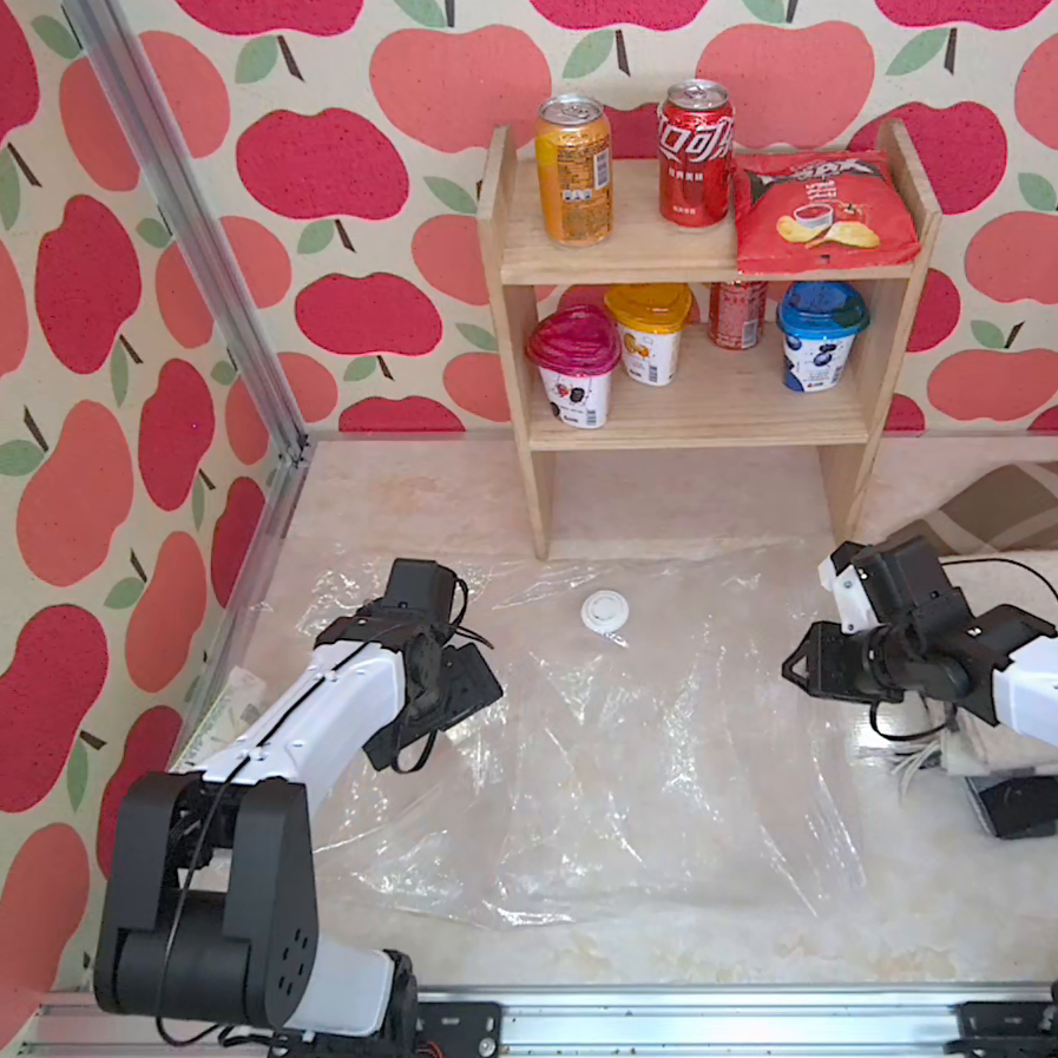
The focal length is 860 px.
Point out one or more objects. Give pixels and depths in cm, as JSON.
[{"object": "red chips bag", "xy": [793, 212], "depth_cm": 76.2}, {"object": "pink lid cup", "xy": [573, 350], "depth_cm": 87.6}, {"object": "red cola can", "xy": [695, 124], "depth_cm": 73.1}, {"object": "blue lid cup", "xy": [820, 323], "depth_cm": 91.4}, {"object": "yellow lid cup", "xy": [650, 320], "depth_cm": 92.4}, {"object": "orange drink can", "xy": [573, 132], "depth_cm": 71.4}]
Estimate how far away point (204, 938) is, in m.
0.445
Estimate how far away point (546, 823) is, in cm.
86.4
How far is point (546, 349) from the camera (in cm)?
87.6
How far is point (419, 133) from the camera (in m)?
0.945
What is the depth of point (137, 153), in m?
0.913
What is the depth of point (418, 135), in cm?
94.5
